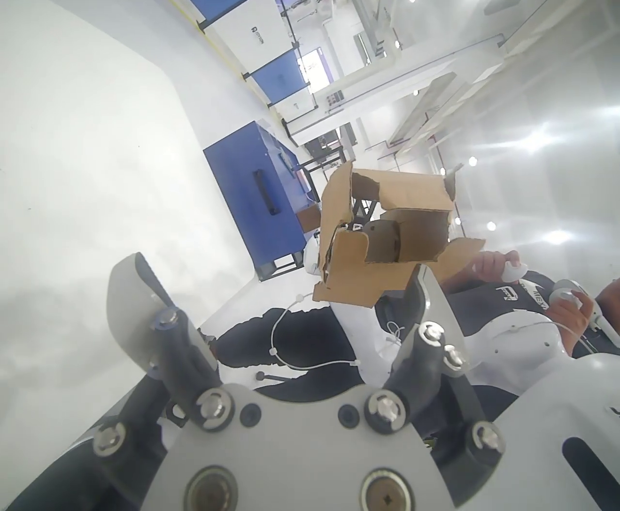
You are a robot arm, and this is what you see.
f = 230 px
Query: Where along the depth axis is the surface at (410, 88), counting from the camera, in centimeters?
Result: 501.0
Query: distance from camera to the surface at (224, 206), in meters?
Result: 0.629
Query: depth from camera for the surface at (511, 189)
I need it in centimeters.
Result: 467.4
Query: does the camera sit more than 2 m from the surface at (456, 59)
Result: yes
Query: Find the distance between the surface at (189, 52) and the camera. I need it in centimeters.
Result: 243.5
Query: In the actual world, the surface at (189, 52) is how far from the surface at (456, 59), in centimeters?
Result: 512.6
